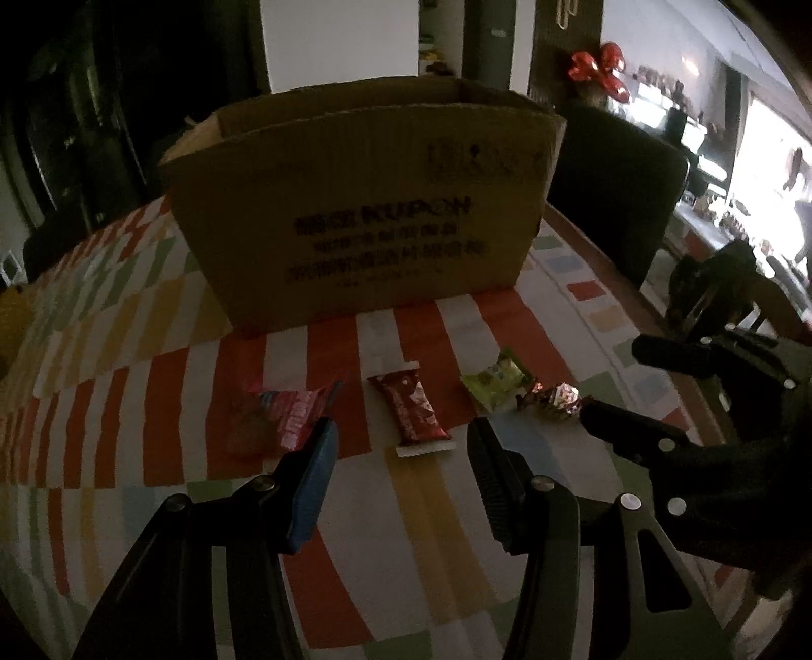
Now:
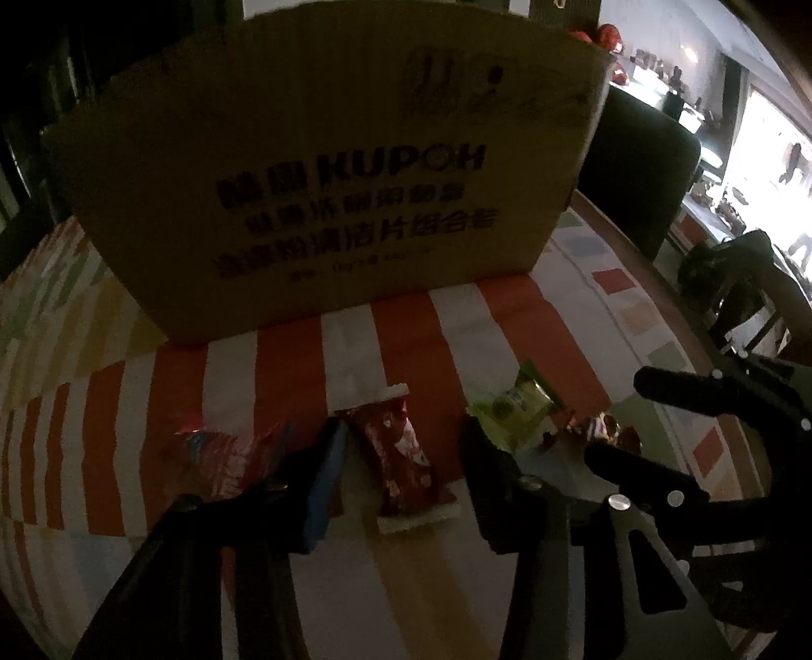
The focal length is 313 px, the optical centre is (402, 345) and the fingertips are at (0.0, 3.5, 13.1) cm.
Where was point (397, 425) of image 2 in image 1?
[411, 384]
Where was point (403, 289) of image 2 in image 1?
[417, 298]
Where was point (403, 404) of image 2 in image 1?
[416, 372]
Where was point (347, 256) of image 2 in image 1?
[378, 271]
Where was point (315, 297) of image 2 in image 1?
[354, 300]
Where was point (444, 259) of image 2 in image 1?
[446, 276]
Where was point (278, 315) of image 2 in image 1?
[324, 314]
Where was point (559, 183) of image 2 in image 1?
[527, 221]
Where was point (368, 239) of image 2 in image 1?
[394, 259]
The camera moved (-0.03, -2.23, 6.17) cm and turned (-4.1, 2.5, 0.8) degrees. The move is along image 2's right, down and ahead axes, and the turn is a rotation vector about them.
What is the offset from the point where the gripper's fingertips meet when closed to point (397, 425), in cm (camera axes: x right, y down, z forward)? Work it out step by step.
Match in image 1: (411, 384)
Lens distortion: small
With the camera's turn undone = (411, 384) rotated by (4.1, -2.5, -0.8) degrees = (398, 361)
Parallax in y = 361 - 425 = -64 px
Pixels from centre = 361 - 345 = 16 px
Depth = (focal length × move down - pixels from centre × move ahead) / parallax = (313 × (-2.23) - 16 × 6.17) / (-64) = (-697.99 - 98.72) / (-64) = -796.71 / (-64) = 12.4 cm
Right of the camera = (x - centre x) × depth / focal length = (397 - 402) × 12.4 / 313 = -0.2 cm
Down from the camera = (y - centre y) × depth / focal length = (425 - 345) × 12.4 / 313 = 3.2 cm
From the fingertips = (right, down, depth) - fingertips = (-0.2, 3.2, 12.4) - (0.0, 3.5, 13.1) = (-0.2, -0.3, -0.7) cm
Is that point where the fingertips would close? yes
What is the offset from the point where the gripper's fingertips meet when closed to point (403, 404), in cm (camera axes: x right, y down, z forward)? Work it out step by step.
Match in image 1: (416, 372)
Lens distortion: small
With the camera's turn undone = (416, 372) rotated by (4.1, -2.5, -0.8) degrees = (403, 349)
Parallax in y = 349 - 404 = -55 px
Pixels from centre = 349 - 345 = 4 px
Depth = (focal length × move down - pixels from centre × move ahead) / parallax = (313 × (-2.23) - 4 × 6.17) / (-55) = (-697.99 - 24.68) / (-55) = -722.67 / (-55) = 13.1 cm
Right of the camera = (x - centre x) × depth / focal length = (403 - 402) × 13.1 / 313 = 0.0 cm
Down from the camera = (y - centre y) × depth / focal length = (404 - 345) × 13.1 / 313 = 2.5 cm
From the fingertips = (right, down, depth) - fingertips = (0.0, 2.5, 13.1) - (0.0, 3.5, 13.1) = (0.0, -1.0, 0.0) cm
Is that point where the fingertips would close? yes
